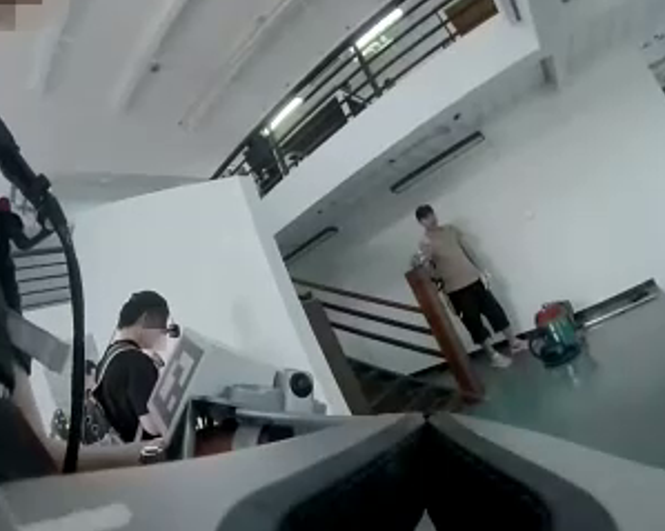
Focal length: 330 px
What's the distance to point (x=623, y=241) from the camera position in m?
Roughly 2.55 meters
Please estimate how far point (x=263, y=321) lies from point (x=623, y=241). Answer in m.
Roughly 3.40 meters
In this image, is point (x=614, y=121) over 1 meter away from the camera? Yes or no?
Yes
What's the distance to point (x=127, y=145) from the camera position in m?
Roughly 5.72 meters
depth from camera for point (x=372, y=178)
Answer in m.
Roughly 3.77 meters
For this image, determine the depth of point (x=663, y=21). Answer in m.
Roughly 1.97 meters
